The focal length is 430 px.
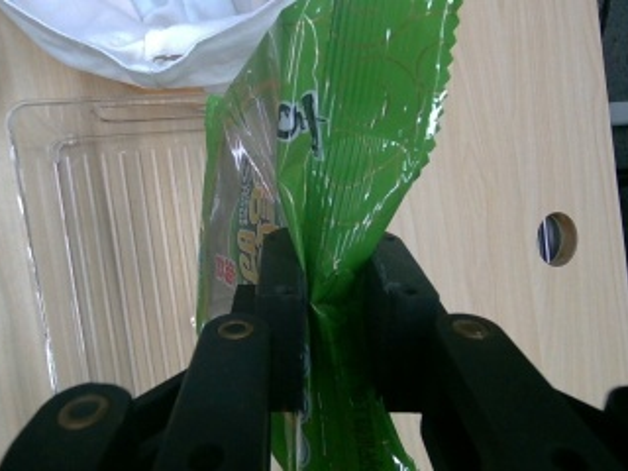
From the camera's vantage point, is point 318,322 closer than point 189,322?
Yes

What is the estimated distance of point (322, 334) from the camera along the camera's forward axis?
0.280 feet

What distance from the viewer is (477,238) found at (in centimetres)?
36.5

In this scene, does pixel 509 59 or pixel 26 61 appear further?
pixel 509 59

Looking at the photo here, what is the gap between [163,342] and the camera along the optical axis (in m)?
0.28

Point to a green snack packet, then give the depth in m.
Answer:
(338,148), 0.083 m

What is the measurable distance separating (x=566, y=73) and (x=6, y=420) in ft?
1.68

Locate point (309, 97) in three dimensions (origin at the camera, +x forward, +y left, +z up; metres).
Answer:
(0.082, 0.001, 0.027)

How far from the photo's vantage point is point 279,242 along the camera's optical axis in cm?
9.4

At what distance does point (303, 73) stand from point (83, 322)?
0.803 ft

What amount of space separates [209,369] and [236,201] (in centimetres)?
9.1

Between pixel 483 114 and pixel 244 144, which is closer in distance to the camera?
pixel 244 144

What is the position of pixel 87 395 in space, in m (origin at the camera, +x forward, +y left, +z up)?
(0.058, 0.032, -0.022)

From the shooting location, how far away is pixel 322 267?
87mm

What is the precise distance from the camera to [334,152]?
0.08m

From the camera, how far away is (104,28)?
0.707 feet

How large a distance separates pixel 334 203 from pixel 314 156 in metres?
0.01

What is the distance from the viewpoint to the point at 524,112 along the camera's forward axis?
382 millimetres
